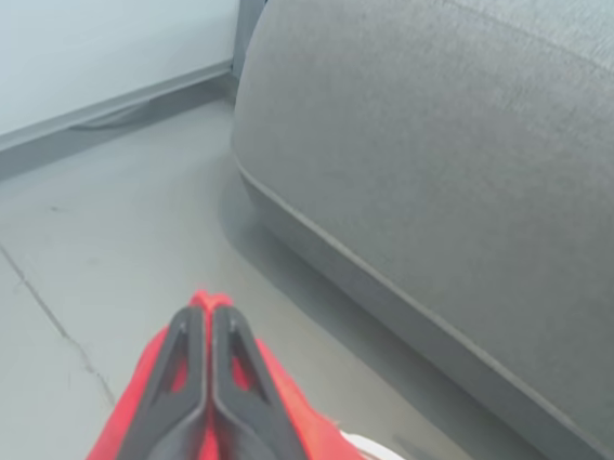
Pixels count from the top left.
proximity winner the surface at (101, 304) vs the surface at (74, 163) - The surface at (101, 304).
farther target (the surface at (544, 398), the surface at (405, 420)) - The surface at (405, 420).
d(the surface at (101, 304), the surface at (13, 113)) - 26.1 centimeters.
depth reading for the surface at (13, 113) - 60.2 centimeters.
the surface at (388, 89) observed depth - 42.7 centimeters.
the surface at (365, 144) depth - 45.7 centimeters.
